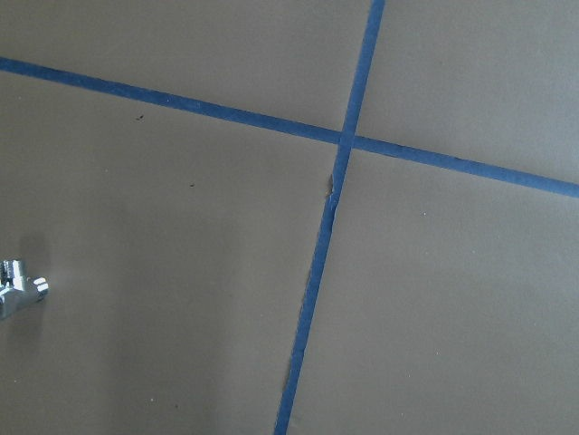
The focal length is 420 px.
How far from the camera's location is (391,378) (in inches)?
13.16

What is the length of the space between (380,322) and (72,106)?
291 millimetres

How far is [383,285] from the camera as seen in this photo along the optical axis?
12.99 inches

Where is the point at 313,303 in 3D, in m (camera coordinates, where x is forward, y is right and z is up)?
(0.330, 0.018, -0.069)

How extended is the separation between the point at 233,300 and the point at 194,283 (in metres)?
0.034

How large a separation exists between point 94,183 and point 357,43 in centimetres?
22.9

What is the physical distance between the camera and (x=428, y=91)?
1.056 feet

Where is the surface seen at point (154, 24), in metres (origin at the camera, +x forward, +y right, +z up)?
(0.317, -0.103, 0.145)

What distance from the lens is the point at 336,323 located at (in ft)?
1.087

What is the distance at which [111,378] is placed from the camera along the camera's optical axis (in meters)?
0.332

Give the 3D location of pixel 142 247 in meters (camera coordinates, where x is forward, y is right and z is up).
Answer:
(0.326, -0.116, -0.025)

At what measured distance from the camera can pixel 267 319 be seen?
1.085 feet

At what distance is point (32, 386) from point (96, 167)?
18.2 cm

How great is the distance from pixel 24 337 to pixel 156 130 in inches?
7.62

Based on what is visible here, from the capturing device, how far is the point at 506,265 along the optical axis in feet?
1.083

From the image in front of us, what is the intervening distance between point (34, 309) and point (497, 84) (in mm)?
400

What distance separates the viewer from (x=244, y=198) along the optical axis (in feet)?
1.066

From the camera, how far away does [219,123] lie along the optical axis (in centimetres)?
32.2
